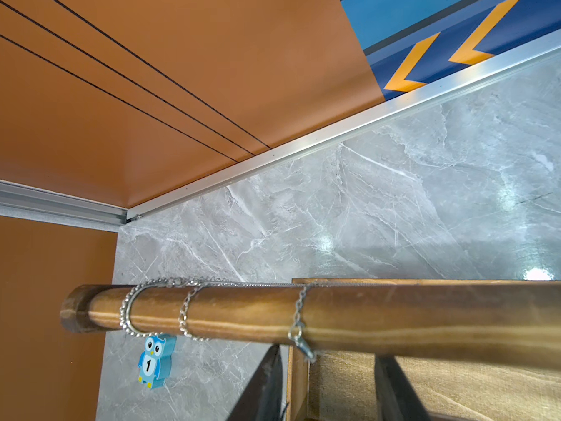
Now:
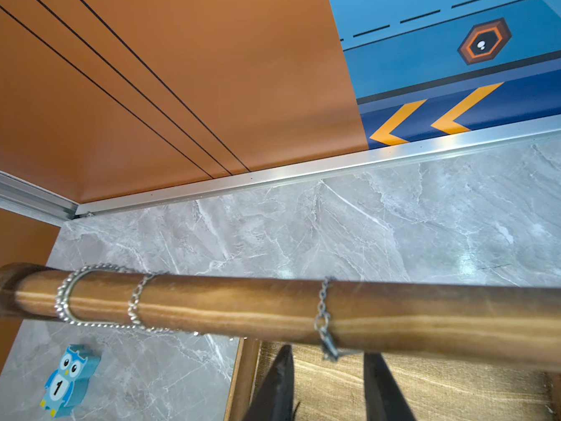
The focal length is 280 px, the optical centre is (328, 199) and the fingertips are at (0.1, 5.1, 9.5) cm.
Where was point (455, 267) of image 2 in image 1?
[491, 206]
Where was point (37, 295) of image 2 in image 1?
[105, 314]
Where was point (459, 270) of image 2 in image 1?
[496, 208]
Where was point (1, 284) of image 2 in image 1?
[75, 307]
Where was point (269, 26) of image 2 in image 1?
out of view
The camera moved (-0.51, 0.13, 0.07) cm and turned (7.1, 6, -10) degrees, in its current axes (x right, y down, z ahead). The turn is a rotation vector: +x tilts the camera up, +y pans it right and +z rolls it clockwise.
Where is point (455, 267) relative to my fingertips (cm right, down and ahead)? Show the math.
In image 1: (491, 206)
Lens distortion: small
Corrected for the turn = (491, 206) rotated by (-7.1, -6, 10) degrees = (450, 264)
Disparity in x = 450 − 455 = -5 px, too small to triangulate
Estimated depth ≈ 30.4 cm
Right of the camera ≈ 13.8 cm
Down from the camera ≈ 6.9 cm
From the fingertips = (right, down, depth) − fingertips = (13.8, 6.9, 30.4) − (0.1, 5.1, 9.5) = (13.7, 1.8, 20.9) cm
Between the fingers? no
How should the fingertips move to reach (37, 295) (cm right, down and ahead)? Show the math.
In image 1: (105, 314)
Lens distortion: small, but non-square pixels can throw off triangulation
Estimated depth ≈ 11.6 cm
Right of the camera ≈ -12.1 cm
Down from the camera ≈ 3.7 cm
From the fingertips = (right, down, depth) − fingertips = (-12.1, 3.7, 11.6) − (0.1, 5.1, 9.5) = (-12.2, -1.4, 2.1) cm
Between the fingers? no
